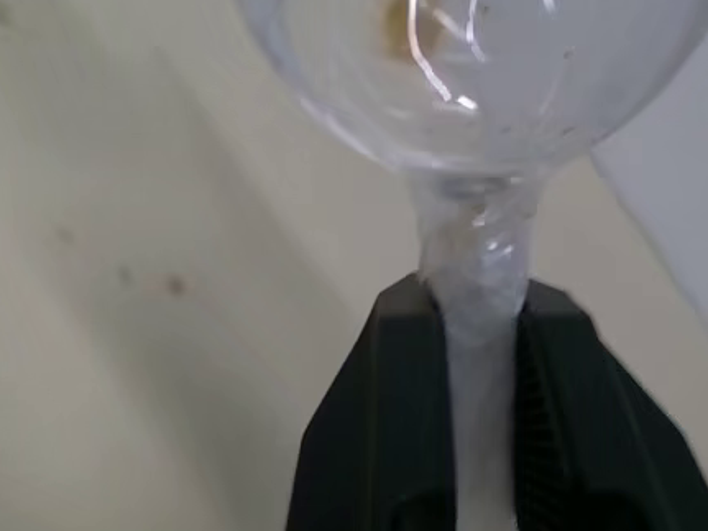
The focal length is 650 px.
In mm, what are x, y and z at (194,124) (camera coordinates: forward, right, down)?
(231, -56, -50)

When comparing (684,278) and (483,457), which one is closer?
(483,457)

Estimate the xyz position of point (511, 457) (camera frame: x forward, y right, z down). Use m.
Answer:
(0.080, 0.020, 0.024)

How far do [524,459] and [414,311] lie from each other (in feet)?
0.070

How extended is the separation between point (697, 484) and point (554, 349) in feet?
0.063

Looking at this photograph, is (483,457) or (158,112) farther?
(158,112)

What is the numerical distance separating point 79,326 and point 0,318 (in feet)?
0.058

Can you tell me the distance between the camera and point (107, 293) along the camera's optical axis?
0.174 m

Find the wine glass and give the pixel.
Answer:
(480, 17)

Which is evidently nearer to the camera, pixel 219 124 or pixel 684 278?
pixel 219 124

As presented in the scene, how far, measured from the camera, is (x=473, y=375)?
0.258 feet

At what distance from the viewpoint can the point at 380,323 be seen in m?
0.075

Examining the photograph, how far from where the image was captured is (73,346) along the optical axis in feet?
0.528

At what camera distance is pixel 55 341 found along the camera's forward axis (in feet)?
0.519

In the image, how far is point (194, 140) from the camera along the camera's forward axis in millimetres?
228

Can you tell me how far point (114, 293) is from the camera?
0.176 m

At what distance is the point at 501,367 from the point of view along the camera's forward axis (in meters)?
0.079
